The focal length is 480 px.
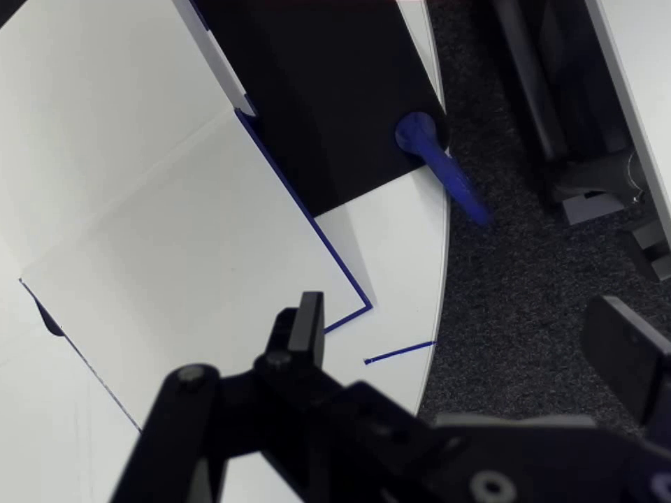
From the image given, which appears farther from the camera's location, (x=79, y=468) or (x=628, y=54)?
(x=79, y=468)

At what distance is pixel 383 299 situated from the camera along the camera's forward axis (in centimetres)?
36.7

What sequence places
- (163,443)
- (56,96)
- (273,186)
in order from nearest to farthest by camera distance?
(163,443) → (273,186) → (56,96)

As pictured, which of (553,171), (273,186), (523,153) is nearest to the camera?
(273,186)

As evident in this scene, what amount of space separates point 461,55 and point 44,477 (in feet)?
3.26

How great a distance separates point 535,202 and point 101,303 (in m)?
0.85

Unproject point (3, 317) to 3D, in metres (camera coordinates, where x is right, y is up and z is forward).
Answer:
(-0.344, -0.069, 0.516)

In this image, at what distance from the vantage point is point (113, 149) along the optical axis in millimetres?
391

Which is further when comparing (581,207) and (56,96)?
(581,207)

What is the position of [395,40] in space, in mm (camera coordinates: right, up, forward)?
(43, 149, 336)

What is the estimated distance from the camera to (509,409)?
1067 millimetres

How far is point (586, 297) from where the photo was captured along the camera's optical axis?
981 mm

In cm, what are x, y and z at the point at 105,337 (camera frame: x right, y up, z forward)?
(-20.3, -7.6, 43.4)

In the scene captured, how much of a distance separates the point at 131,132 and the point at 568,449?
0.39m

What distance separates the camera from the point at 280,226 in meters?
0.37

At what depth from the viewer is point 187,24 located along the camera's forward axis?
1.174 feet

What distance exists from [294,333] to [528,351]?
1.02 m

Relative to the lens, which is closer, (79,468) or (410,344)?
(410,344)

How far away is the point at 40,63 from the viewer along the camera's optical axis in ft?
1.32

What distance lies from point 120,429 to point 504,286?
2.655 feet

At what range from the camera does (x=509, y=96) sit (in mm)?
977

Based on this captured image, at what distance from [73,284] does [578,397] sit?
99.8cm

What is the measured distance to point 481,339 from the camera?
1.07m
